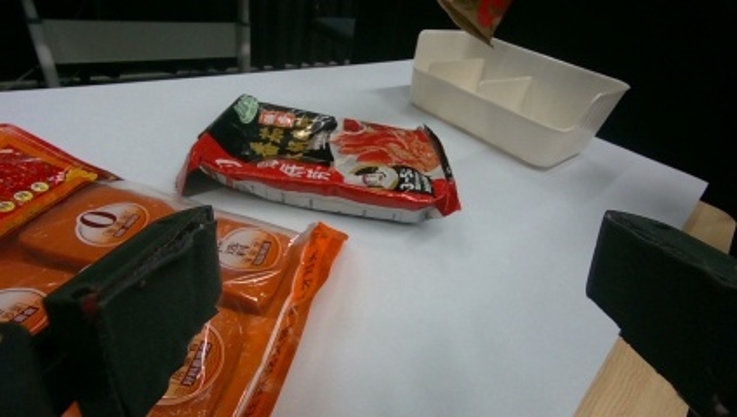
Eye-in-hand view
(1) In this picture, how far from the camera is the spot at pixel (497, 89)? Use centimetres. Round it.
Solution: The camera is 47 centimetres from the spot at pixel (497, 89).
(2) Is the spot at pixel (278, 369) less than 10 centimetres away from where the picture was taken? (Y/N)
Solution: N
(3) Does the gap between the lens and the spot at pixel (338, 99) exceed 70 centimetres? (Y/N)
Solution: N
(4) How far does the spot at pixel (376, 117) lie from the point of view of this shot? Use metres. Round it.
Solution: 0.46 metres, roughly.
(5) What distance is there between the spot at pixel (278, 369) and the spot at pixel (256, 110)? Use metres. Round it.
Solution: Looks like 0.27 metres.
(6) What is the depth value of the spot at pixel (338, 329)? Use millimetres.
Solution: I'd estimate 205 millimetres.
